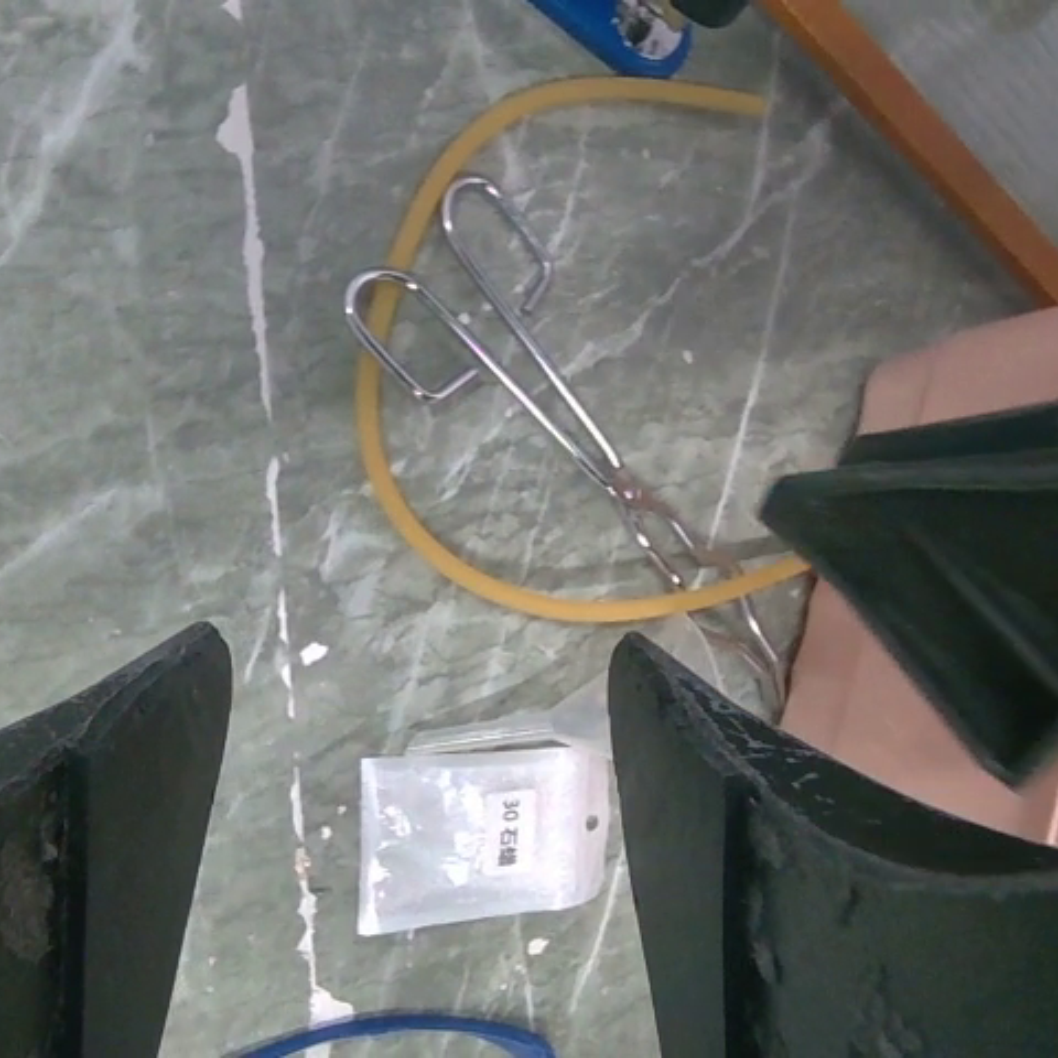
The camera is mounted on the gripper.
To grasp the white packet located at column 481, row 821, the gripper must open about 5.7 cm.
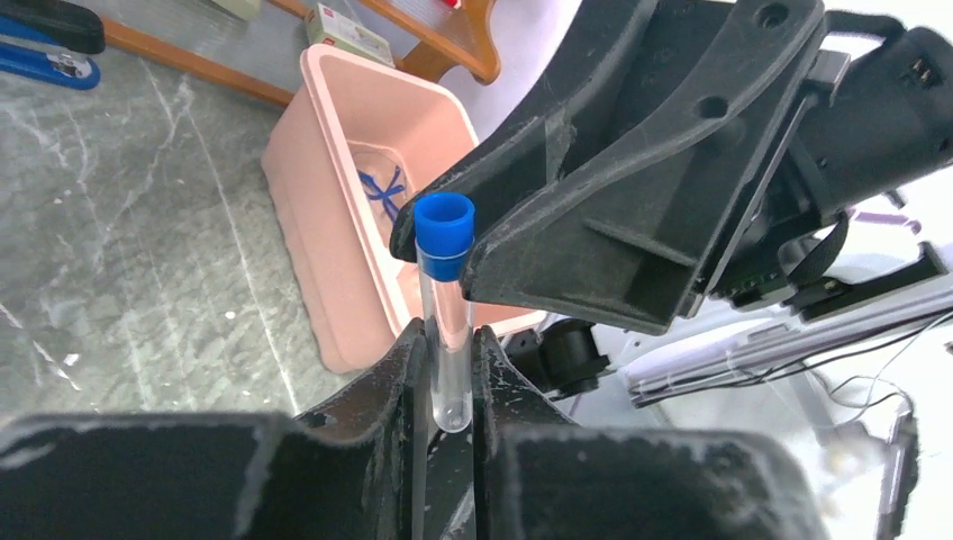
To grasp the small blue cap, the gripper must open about 1.2 cm.
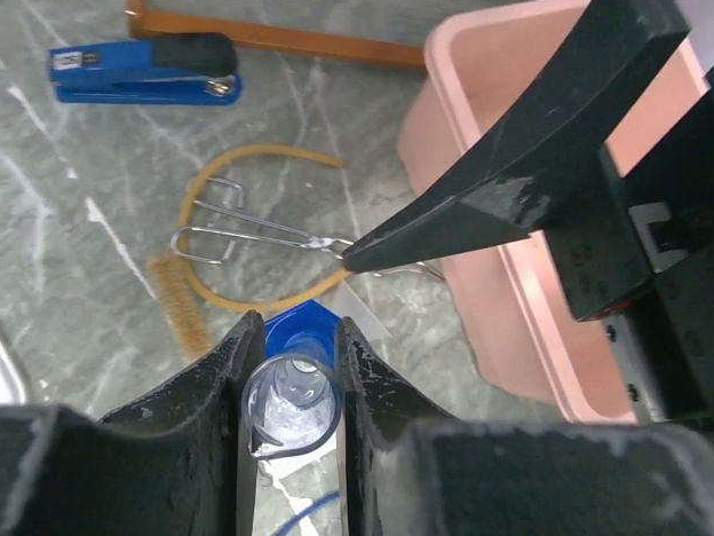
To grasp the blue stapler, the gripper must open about 5.2 cm.
